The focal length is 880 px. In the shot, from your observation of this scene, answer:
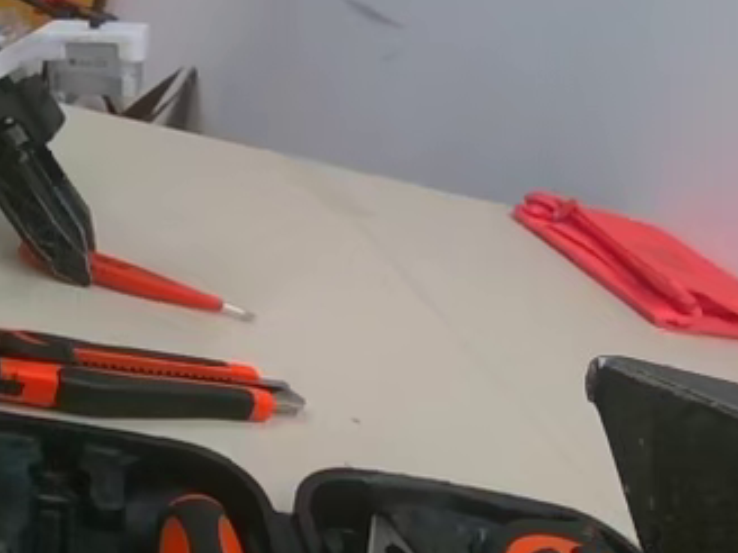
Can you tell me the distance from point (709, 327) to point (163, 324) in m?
0.484

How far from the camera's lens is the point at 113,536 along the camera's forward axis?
0.834ft

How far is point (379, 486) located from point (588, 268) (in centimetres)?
50.7

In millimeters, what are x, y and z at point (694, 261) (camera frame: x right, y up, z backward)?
(280, 13, -826)

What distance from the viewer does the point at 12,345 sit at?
1.065 feet

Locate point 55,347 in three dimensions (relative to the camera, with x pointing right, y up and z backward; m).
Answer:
(-0.123, -0.028, -0.333)

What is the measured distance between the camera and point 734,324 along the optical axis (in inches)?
29.41

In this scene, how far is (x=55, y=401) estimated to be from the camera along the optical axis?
0.322m

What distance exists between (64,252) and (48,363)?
0.321 ft

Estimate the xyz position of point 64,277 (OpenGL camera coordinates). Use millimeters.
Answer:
(-150, 0, -417)

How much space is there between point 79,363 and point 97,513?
0.315 ft

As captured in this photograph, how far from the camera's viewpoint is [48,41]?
0.380 meters

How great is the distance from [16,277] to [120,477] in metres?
0.171

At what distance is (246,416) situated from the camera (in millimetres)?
370

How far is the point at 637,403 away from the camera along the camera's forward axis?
9.5 cm

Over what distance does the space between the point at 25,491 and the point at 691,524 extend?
209mm

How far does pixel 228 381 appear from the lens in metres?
0.383

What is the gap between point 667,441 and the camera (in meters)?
0.089
